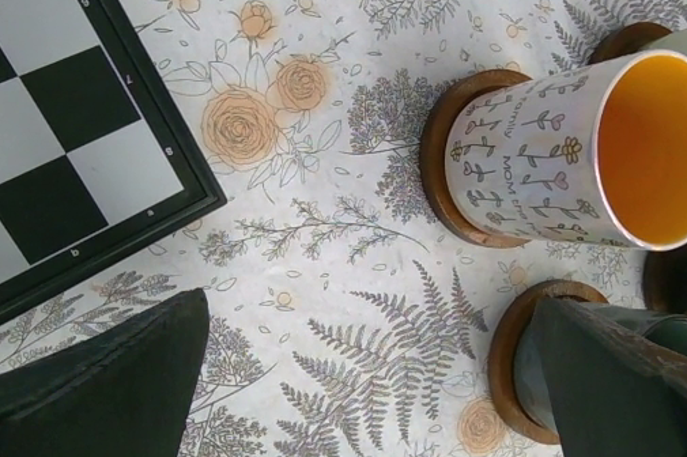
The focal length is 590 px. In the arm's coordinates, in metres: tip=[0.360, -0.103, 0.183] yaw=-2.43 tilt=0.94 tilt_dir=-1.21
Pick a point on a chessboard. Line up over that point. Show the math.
Chessboard: pixel (3, 165)
Where the gripper would land: (234, 271)
Gap right in the picture: about -0.100 m
Gap up in the picture: about 0.048 m
Picture right, in the arm's axes = (cos(yaw), sin(yaw)) = (cos(-2.43), sin(-2.43)) = (-0.757, -0.653)
Picture up, in the arm's axes = (-sin(yaw), cos(yaw)) = (0.653, -0.757)
Move = gap right * picture right + gap up * picture up = -0.100 * (-0.757, -0.653) + 0.048 * (0.653, -0.757) = (0.107, 0.029) m
Target = tip + move = (0.360, -0.103) + (0.107, 0.029) = (0.467, -0.074) m
Length of the move = sqrt(0.107^2 + 0.029^2) = 0.111 m
Lined up already (within 0.02 m)? 0.111 >= 0.02, so no
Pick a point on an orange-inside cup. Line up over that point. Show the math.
Orange-inside cup: pixel (660, 138)
Where the gripper would land: (234, 271)
Gap right in the picture: about 0.189 m
Gap up in the picture: about 0.067 m
Picture right, in the arm's axes = (cos(yaw), sin(yaw)) = (cos(-2.43), sin(-2.43)) = (-0.757, -0.653)
Picture up, in the arm's axes = (-sin(yaw), cos(yaw)) = (0.653, -0.757)
Move = gap right * picture right + gap up * picture up = 0.189 * (-0.757, -0.653) + 0.067 * (0.653, -0.757) = (-0.099, -0.174) m
Target = tip + move = (0.360, -0.103) + (-0.099, -0.174) = (0.261, -0.277) m
Length of the move = sqrt((-0.099)^2 + (-0.174)^2) = 0.200 m
Lined up already (within 0.02 m)? 0.200 >= 0.02, so no
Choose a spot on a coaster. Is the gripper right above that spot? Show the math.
Coaster: pixel (520, 324)
Where the gripper would land: (234, 271)
Gap right in the picture: about 0.179 m
Gap up in the picture: about -0.038 m
Picture right, in the arm's axes = (cos(yaw), sin(yaw)) = (cos(-2.43), sin(-2.43)) = (-0.757, -0.653)
Picture up, in the arm's axes = (-sin(yaw), cos(yaw)) = (0.653, -0.757)
Move = gap right * picture right + gap up * picture up = 0.179 * (-0.757, -0.653) + (-0.038) * (0.653, -0.757) = (-0.160, -0.088) m
Target = tip + move = (0.360, -0.103) + (-0.160, -0.088) = (0.200, -0.191) m
Length of the move = sqrt((-0.160)^2 + (-0.088)^2) = 0.183 m
Lined up (within 0.02 m)? 0.183 >= 0.02, so no
